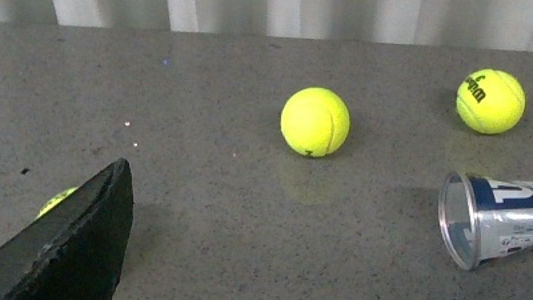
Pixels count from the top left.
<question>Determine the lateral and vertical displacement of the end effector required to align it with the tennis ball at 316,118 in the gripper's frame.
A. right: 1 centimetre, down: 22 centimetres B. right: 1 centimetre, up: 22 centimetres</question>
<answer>A.</answer>
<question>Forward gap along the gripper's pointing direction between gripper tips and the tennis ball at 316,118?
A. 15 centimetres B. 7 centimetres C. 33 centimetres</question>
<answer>C.</answer>
